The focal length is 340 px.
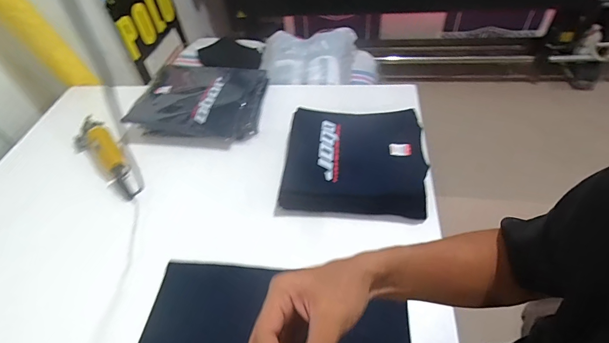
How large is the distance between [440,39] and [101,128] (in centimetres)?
206.7

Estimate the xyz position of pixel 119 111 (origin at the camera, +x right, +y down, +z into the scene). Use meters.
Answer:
(-0.598, -0.193, 1.115)

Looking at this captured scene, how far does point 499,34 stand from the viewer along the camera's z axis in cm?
215.0

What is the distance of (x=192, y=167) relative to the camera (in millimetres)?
941

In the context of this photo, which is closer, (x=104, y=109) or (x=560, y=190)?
(x=104, y=109)

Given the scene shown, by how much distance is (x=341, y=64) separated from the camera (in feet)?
4.254

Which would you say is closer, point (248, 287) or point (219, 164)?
point (248, 287)

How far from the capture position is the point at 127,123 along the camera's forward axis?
100.5 centimetres

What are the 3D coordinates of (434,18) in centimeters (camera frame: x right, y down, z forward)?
(75.8, -89.0, 200.3)

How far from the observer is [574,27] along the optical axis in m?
2.027

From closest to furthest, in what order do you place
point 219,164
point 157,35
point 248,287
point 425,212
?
1. point 248,287
2. point 425,212
3. point 219,164
4. point 157,35

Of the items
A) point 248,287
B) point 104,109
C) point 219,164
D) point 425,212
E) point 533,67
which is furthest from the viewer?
point 533,67

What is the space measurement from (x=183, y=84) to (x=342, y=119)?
0.543 m

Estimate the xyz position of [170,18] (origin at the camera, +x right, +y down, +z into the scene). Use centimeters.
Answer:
(-83.6, -95.4, 214.8)

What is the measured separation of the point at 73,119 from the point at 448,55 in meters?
2.241

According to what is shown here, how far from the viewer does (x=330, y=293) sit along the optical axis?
0.299 metres

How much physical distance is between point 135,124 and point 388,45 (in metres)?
1.875

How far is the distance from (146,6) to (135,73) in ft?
1.361

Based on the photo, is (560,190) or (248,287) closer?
(248,287)

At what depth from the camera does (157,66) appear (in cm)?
208.1

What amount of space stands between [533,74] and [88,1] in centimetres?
260.8

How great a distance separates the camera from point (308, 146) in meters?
0.859

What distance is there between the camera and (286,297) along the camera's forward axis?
0.291 metres
